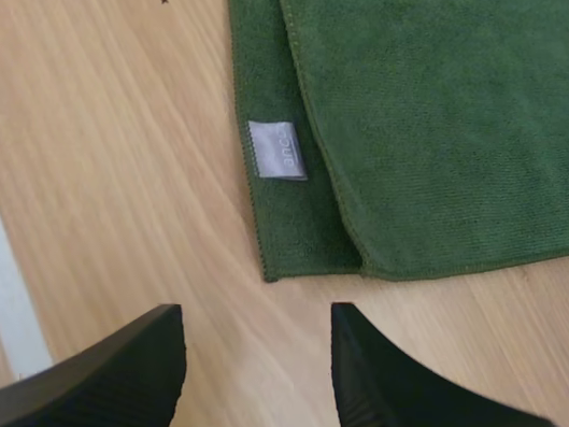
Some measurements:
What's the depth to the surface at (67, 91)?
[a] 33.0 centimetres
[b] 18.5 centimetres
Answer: [b]
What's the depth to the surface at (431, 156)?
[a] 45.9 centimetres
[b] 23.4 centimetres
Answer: [b]
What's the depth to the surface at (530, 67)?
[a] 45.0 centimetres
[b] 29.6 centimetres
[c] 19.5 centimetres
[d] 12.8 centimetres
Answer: [b]
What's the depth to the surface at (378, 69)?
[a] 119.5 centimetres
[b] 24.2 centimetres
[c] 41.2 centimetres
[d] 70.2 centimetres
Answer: [b]
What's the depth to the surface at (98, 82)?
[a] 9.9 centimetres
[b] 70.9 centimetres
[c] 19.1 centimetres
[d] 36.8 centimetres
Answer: [c]
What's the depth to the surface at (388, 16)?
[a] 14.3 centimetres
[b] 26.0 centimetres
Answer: [b]
